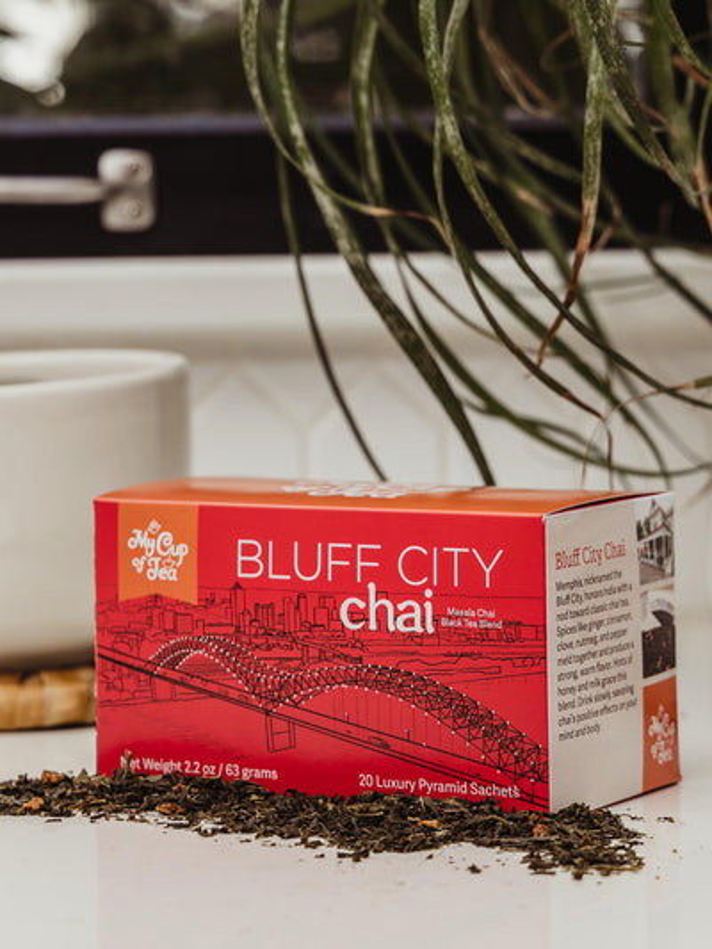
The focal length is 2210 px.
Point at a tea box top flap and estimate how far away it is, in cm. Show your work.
Location: (358, 494)
Opposite edges: (97, 499), (636, 494)
Size in pixels = sqrt((636 - 97)**2 + (499 - 494)**2) = 539 px
Actual size ~ 17.3 cm
Depth = focal length * actual size / size in pixels = 2210 * 17.3 / 539 = 70.9 cm
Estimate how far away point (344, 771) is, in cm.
69.1
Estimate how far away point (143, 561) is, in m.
0.709
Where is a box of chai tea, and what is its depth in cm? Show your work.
Location: (390, 640)
Opposite edges: (97, 618), (673, 656)
Size in pixels = sqrt((673 - 97)**2 + (656 - 618)**2) = 577 px
Actual size ~ 17.9 cm
Depth = focal length * actual size / size in pixels = 2210 * 17.9 / 577 = 68.6 cm
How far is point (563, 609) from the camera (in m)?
0.664
